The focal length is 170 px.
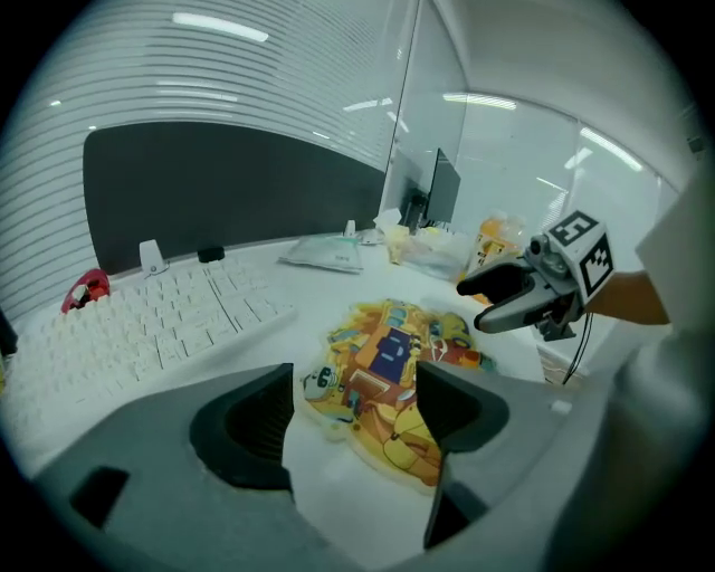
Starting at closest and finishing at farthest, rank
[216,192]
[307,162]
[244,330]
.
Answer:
[244,330] < [216,192] < [307,162]

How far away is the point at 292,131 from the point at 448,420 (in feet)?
1.696

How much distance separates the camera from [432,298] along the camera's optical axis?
0.295 m

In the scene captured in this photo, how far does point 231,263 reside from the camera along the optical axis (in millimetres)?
200

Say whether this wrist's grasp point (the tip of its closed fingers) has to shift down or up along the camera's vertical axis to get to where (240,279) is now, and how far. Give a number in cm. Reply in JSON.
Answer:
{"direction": "up", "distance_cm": 5.7}

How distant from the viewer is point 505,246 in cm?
26.6

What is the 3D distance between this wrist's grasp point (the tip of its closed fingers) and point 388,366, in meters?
0.059

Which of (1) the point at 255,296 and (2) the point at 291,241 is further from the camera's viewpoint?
(2) the point at 291,241

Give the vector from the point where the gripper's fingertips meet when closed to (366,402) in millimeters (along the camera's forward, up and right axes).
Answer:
(12, -45, 0)

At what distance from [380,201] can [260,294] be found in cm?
61.0

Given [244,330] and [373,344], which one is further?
[373,344]

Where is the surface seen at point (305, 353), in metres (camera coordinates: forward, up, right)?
(0.155, -0.069, -0.051)

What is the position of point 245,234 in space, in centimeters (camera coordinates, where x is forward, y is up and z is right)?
(32.1, 10.7, -24.5)

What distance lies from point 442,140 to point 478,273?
4.512 ft

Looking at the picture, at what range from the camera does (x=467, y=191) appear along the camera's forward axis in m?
1.409

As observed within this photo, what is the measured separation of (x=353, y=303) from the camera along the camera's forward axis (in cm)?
24.3

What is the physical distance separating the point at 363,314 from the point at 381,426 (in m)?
0.137

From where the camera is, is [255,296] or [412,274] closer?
[255,296]

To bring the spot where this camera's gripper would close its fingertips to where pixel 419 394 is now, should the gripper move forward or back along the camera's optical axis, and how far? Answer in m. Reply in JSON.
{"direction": "back", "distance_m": 0.033}

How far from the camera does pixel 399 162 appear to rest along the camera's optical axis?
0.688 m

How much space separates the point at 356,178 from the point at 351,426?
59.1 centimetres

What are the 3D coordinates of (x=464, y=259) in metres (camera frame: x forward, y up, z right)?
(0.375, 0.058, 0.264)

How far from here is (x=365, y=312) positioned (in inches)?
9.00

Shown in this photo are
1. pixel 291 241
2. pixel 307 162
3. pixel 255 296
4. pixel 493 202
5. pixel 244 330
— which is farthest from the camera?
pixel 493 202

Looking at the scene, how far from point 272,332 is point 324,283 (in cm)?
13.1

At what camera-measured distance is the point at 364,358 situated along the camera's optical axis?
6.37 inches

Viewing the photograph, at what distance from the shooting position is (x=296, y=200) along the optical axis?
37.8 cm
